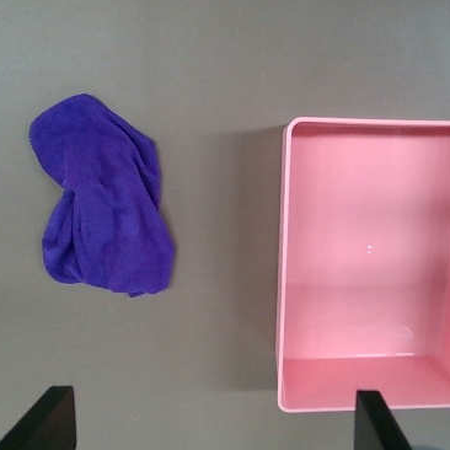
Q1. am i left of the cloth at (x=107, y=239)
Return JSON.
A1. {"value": false}

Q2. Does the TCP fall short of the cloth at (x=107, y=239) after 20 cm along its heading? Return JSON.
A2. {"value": true}

